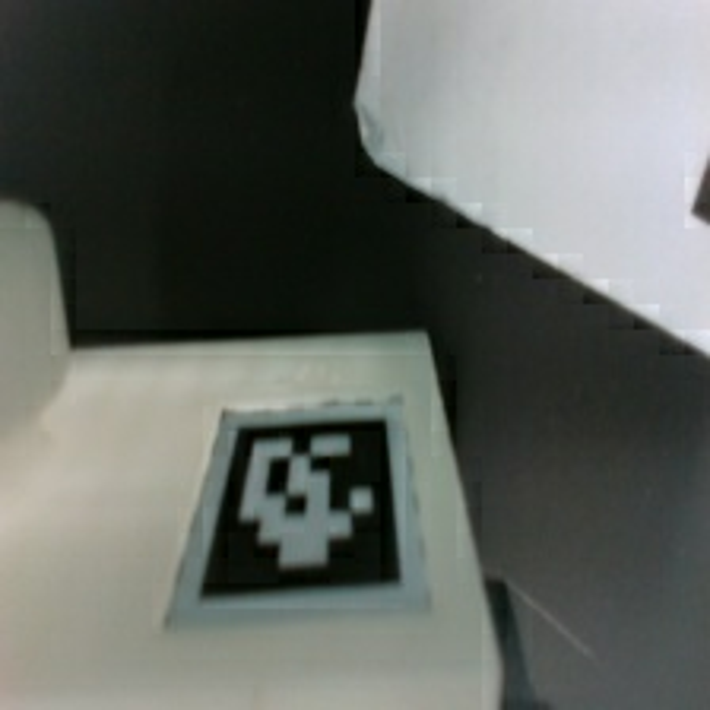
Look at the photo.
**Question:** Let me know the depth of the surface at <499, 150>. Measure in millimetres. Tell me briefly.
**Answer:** Looks like 78 millimeters.

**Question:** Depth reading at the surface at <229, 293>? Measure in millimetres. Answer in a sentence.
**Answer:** I'd say 84 millimeters.

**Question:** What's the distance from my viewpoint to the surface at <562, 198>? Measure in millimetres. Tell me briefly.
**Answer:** Estimated at 80 millimeters.

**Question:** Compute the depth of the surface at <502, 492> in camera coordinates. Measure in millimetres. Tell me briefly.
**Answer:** 92 millimeters.

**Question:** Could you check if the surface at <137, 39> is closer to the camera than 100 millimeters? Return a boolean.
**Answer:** True

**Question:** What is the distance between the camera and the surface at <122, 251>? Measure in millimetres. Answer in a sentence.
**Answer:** It's about 82 millimeters away.

